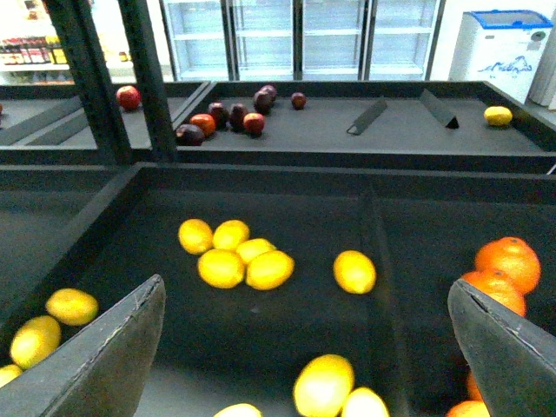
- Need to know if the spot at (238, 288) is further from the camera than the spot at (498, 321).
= yep
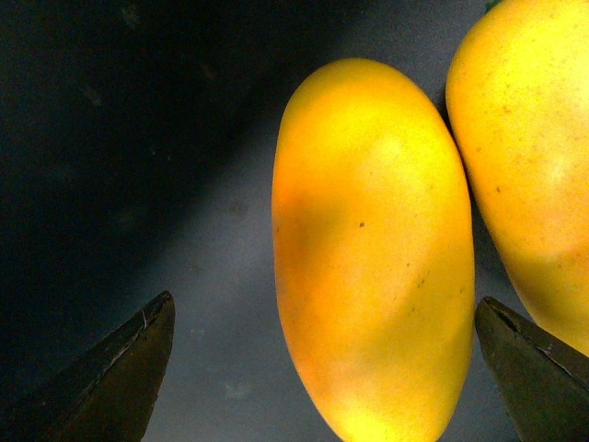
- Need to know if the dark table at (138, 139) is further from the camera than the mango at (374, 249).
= yep
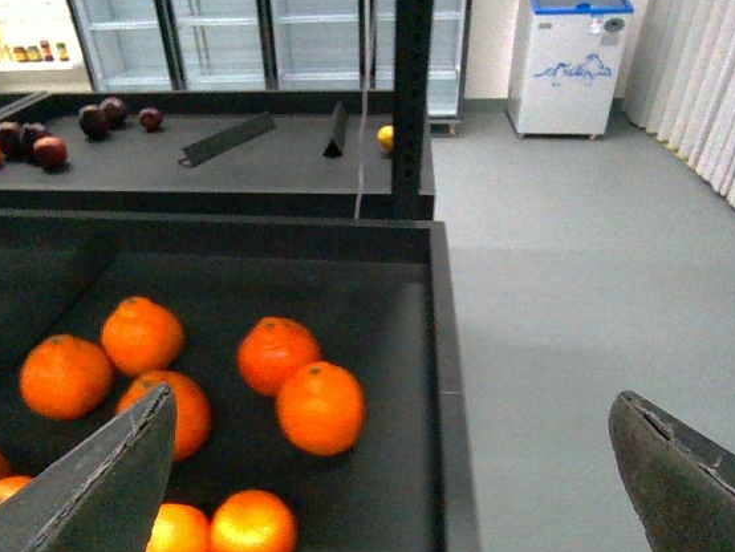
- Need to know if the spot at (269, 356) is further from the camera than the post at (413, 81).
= nope
